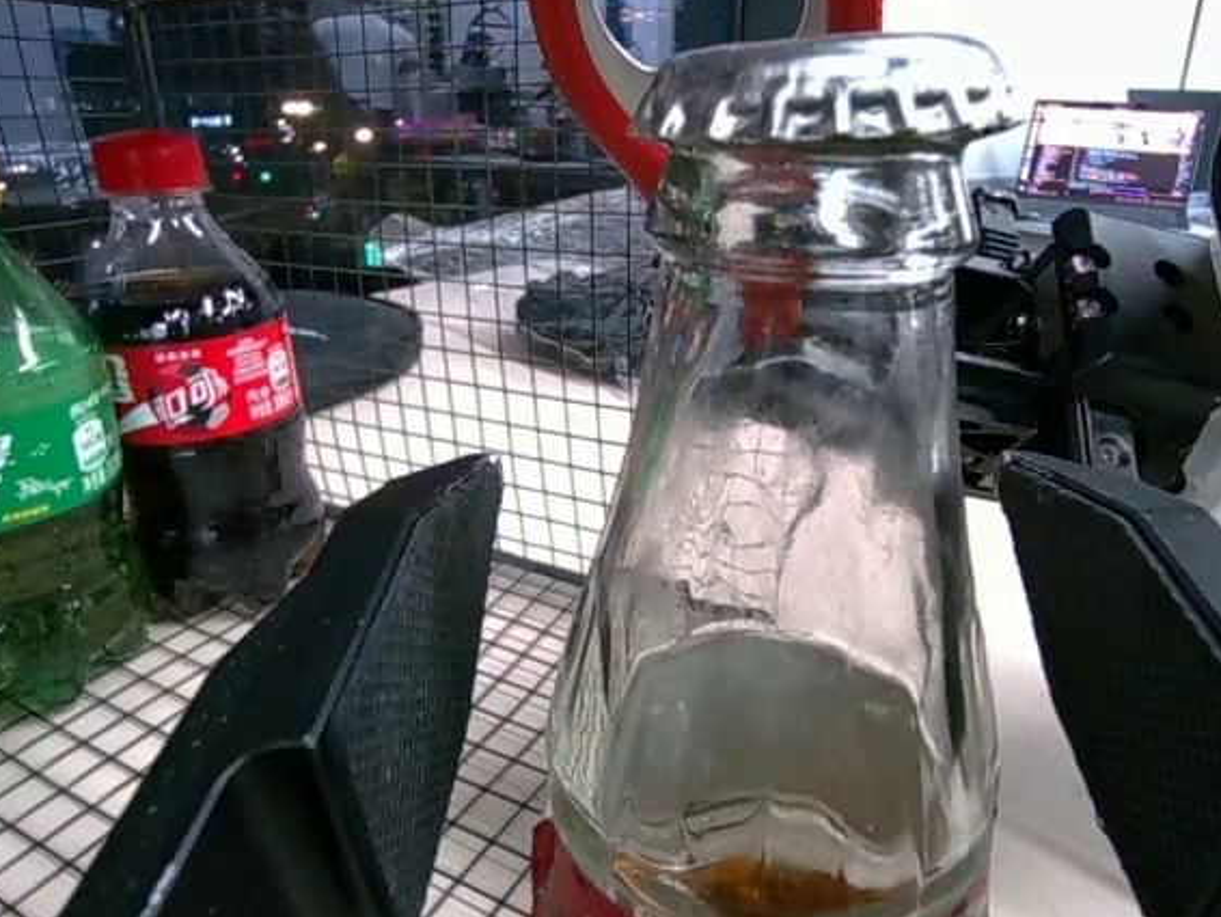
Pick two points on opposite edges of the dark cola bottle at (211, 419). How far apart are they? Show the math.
Real span ≈ 15.3 cm
Opposite edges: (141, 129), (254, 597)
Span in the image = √((254 − 141)² + (597 − 129)²) = 481 px
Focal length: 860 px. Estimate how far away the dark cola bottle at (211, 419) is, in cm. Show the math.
Depth = focal length × real span / span in the image = 860 × 15.3 / 481 = 27.4 cm
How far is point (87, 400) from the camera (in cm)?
23.0
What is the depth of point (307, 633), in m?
0.065
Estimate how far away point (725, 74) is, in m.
0.074
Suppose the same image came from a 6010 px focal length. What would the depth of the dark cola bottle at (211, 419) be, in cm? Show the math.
Depth = focal length × real span / span in the image = 6010 × 15.3 / 481 = 191.2 cm
